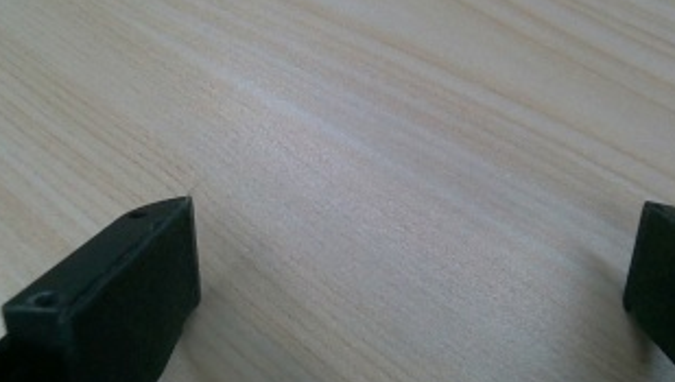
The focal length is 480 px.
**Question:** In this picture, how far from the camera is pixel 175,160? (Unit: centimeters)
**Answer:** 11.6 cm

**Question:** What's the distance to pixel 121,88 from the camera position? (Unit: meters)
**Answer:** 0.128 m

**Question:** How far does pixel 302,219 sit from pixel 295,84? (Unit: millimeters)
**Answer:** 39 mm

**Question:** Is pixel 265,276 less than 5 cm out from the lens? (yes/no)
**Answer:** No

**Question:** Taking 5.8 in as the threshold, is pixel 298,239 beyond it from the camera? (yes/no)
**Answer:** No

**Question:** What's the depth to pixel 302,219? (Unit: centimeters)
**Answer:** 10.7 cm

